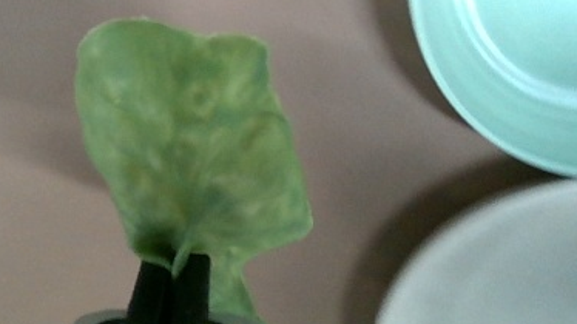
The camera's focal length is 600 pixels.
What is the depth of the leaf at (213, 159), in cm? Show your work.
Physical size ≈ 5.0 cm
Opposite edges: (110, 190), (290, 136)
Apparent size = √((290 - 110)² + (190 - 136)²) = 188 px
Distance from the camera = focal length · physical size / apparent size = 600 · 5.0 / 188 = 16.0 cm
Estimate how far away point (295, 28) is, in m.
0.26
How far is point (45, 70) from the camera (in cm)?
27.5
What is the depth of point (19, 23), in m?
0.27
